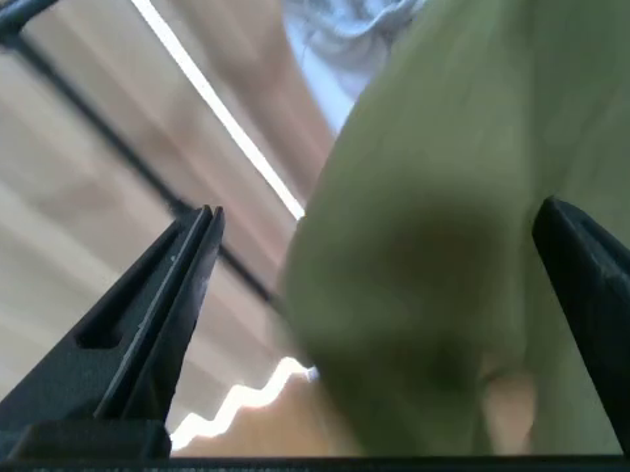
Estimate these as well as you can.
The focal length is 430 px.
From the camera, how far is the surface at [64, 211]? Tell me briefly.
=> About 884 millimeters.
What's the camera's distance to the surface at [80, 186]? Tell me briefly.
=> Depth: 870 millimeters.
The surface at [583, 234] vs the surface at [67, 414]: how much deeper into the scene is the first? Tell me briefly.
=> 37 millimeters behind.
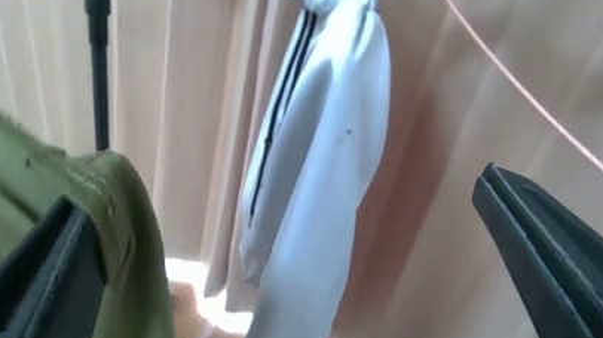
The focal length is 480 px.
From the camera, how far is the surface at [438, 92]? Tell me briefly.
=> About 751 millimeters.
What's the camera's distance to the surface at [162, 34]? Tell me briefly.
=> Depth: 896 millimeters.
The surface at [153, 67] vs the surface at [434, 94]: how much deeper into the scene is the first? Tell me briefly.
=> 189 millimeters behind.
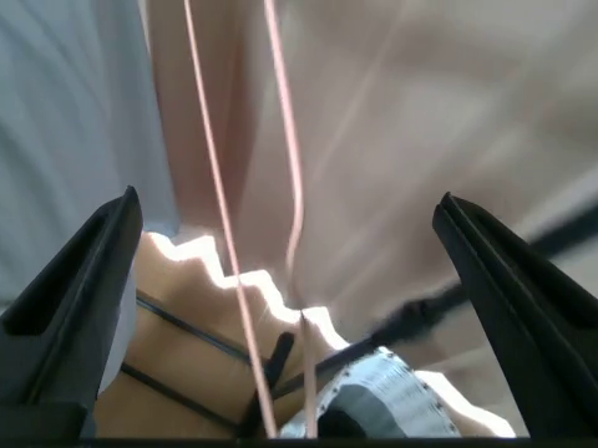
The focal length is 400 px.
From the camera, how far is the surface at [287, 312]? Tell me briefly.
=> About 1108 millimeters.
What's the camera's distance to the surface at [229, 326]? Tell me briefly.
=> Depth: 1049 millimeters.
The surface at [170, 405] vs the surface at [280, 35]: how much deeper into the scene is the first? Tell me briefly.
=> 406 millimeters behind.
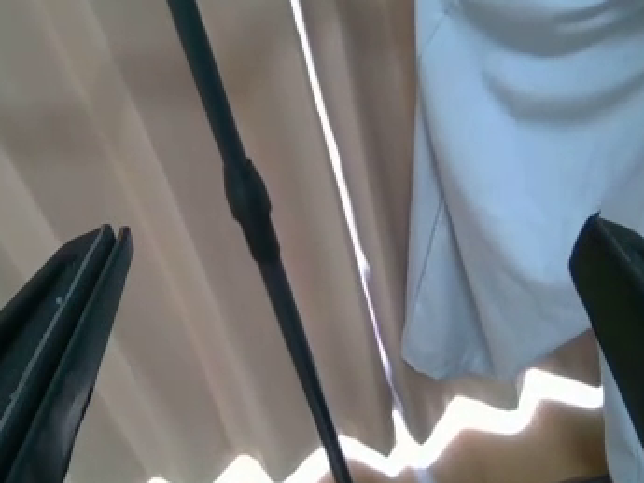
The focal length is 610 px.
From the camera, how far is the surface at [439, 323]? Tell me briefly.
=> About 873 millimeters.
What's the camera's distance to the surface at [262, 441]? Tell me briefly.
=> Depth: 1158 millimeters.
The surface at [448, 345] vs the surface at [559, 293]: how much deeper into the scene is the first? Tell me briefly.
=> 233 millimeters behind.
